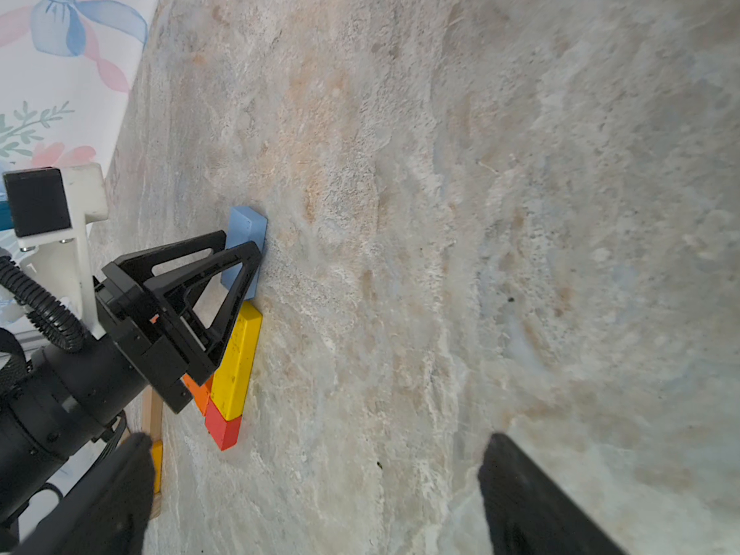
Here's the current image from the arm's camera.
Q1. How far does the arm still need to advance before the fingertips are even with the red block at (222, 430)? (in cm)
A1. 17.1

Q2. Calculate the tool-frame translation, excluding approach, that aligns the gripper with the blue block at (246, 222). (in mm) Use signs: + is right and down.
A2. [-57, 49]

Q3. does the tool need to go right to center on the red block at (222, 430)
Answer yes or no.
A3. no

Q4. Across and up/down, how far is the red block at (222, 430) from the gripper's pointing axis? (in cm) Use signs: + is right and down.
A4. [-8.4, 21.0]

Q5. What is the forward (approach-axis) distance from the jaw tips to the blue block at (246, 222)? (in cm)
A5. 20.9

